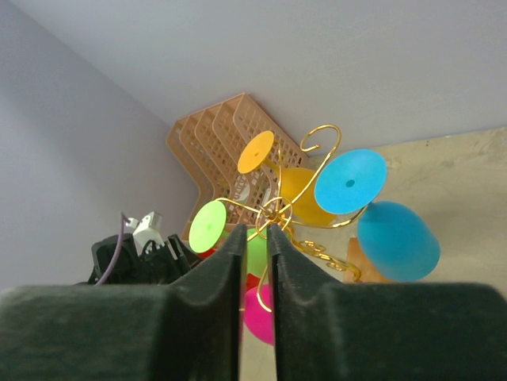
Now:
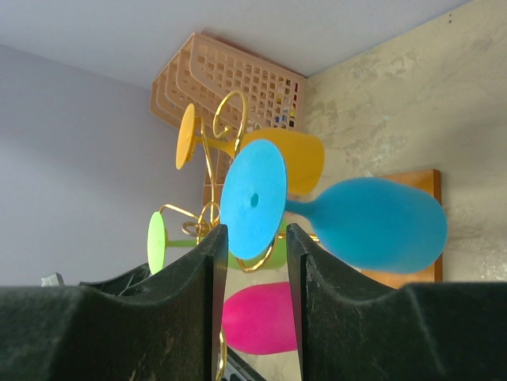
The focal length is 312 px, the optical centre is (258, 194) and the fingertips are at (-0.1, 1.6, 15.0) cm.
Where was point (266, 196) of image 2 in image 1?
[362, 182]
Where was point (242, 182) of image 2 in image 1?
[342, 171]
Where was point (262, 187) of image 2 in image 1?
[359, 176]
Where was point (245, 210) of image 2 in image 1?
[340, 189]
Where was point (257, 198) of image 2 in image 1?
[353, 182]
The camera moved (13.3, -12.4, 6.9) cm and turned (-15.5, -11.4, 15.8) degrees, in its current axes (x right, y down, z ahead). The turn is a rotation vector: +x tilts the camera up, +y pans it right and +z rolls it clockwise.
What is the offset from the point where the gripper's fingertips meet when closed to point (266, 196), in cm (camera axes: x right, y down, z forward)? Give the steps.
In image 1: (362, 182)
Lens distortion: small
Corrected for the turn = (362, 182) rotated by (15.5, 11.4, -15.8) degrees = (425, 47)
Shift in x = 425 - 266 = 159 px
Pixels from centre = 425 - 258 = 167 px
Depth = (focal length · move right - pixels from centre · move ahead) / shift = (312 · 13.3 - 167 · 6.9) / 159 = (4149.6 - 1152.3) / 159 = 2997.3 / 159 = 18.9 cm
Right of the camera = (x - centre x) · depth / focal length = (266 - 258) · 18.9 / 312 = 0.5 cm
Down from the camera = (y - centre y) · depth / focal length = (196 - 194) · 18.9 / 312 = 0.1 cm
From the fingertips = (right, down, depth) - fingertips = (0.5, 0.1, 18.9) - (-0.1, 1.6, 15.0) = (0.6, -1.5, 3.9) cm
Between the fingers? no
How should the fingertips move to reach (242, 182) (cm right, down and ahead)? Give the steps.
In image 1: (342, 171)
Lens distortion: small
Corrected for the turn = (342, 171) rotated by (15.5, 11.4, -15.8) degrees = (398, 42)
Shift in x = 398 - 242 = 156 px
Pixels from centre = 398 - 258 = 140 px
Depth = (focal length · move right - pixels from centre · move ahead) / shift = (312 · 13.3 - 140 · 6.9) / 156 = (4149.6 - 966) / 156 = 3183.6 / 156 = 20.4 cm
Right of the camera = (x - centre x) · depth / focal length = (242 - 258) · 20.4 / 312 = -1.0 cm
Down from the camera = (y - centre y) · depth / focal length = (182 - 194) · 20.4 / 312 = -0.8 cm
From the fingertips = (right, down, depth) - fingertips = (-1.0, -0.8, 20.4) - (-0.1, 1.6, 15.0) = (-0.9, -2.4, 5.4) cm
Between the fingers? no
